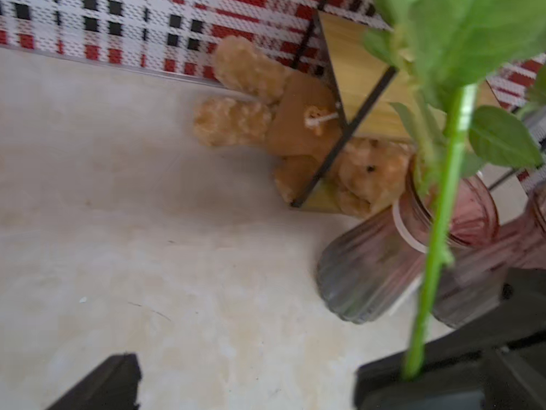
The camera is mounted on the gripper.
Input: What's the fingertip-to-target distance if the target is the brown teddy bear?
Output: 0.412 m
